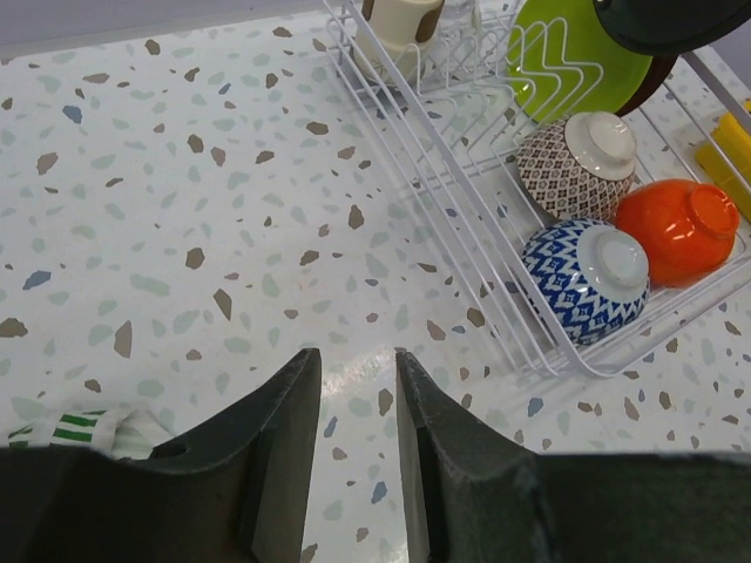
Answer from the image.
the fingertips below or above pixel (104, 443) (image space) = above
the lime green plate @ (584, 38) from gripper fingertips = 45 centimeters
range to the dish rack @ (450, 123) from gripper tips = 39 centimeters
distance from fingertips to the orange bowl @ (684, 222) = 38 centimeters
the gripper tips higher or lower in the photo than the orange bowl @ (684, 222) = lower
